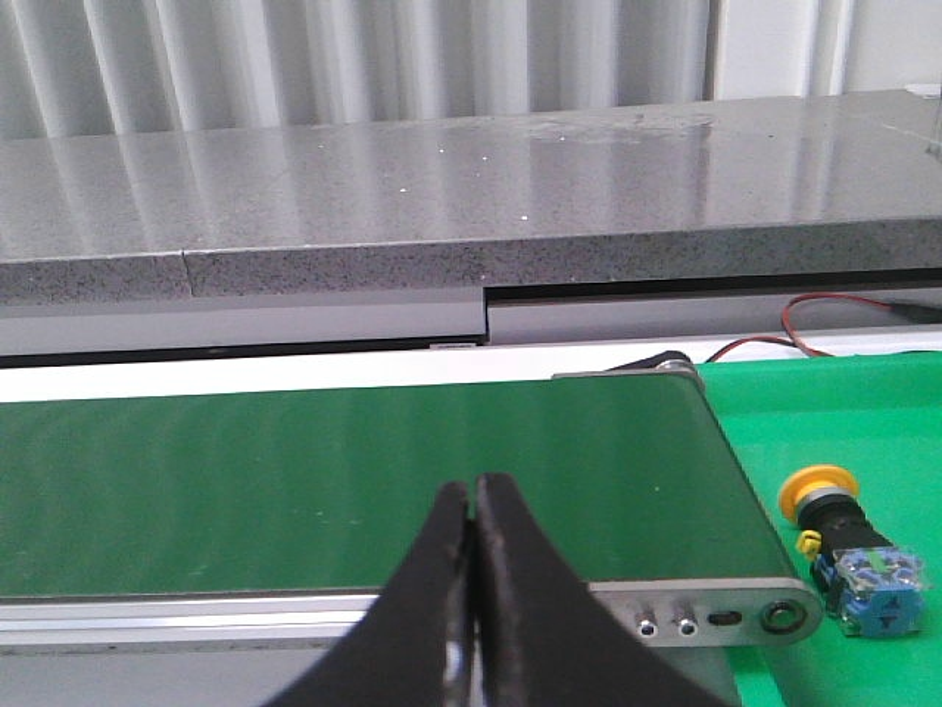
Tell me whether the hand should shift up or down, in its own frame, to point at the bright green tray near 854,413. down
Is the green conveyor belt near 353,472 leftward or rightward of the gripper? left
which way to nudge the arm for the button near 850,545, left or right right
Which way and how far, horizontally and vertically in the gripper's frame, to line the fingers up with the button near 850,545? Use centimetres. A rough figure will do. 17 cm to the right and 13 cm down
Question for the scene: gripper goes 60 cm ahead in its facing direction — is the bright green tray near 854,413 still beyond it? nope
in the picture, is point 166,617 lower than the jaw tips yep
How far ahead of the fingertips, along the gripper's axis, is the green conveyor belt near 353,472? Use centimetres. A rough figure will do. around 19 cm
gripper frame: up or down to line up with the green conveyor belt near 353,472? down
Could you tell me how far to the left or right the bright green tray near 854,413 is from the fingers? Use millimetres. 241 mm to the right
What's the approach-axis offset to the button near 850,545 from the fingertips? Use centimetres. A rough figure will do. around 17 cm
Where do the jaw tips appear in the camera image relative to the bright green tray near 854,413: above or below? below
